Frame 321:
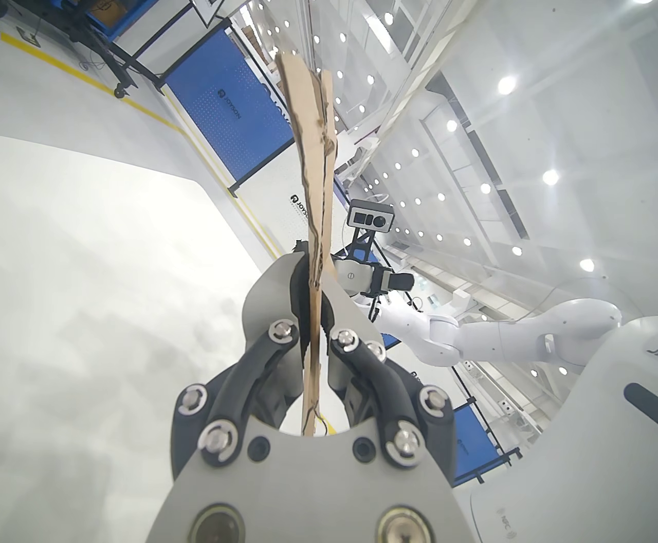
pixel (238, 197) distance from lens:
307.5 centimetres
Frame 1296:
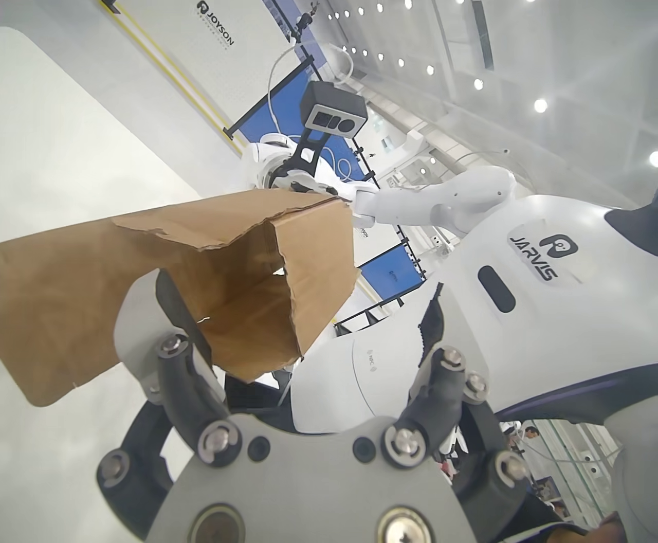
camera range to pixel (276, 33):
209.8 centimetres
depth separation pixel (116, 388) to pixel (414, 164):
559.7 centimetres
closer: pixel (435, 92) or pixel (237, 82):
Pixel (237, 82)
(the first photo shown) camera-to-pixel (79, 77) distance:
147.2 centimetres
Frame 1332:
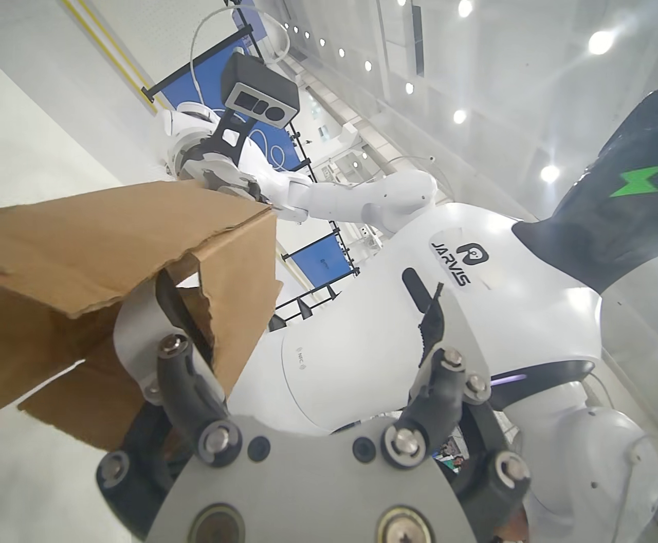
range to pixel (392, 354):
33.3 centimetres
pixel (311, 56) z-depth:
578.2 centimetres
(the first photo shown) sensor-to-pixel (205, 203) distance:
62.2 centimetres
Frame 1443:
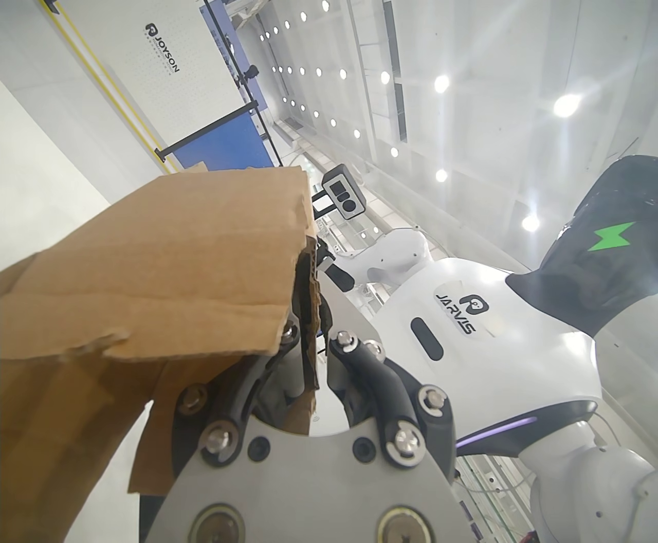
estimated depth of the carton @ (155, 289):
6.7 centimetres
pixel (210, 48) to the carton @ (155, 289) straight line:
296.6 centimetres
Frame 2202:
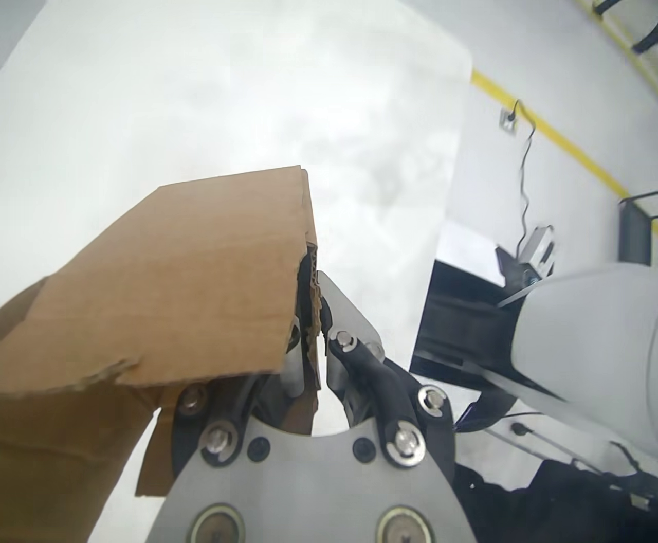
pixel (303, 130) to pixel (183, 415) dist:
34.7 centimetres
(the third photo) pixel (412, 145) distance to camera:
522.9 centimetres
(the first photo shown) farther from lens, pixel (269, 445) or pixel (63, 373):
Pixel (63, 373)
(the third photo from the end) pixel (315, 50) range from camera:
566.3 centimetres
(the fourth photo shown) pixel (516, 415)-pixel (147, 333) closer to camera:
Pixel (147, 333)
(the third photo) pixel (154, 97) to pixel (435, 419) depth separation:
217.6 centimetres
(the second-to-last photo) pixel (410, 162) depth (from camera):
508.8 centimetres
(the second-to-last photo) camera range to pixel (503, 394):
27.2 centimetres
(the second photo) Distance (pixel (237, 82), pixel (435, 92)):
479.2 centimetres
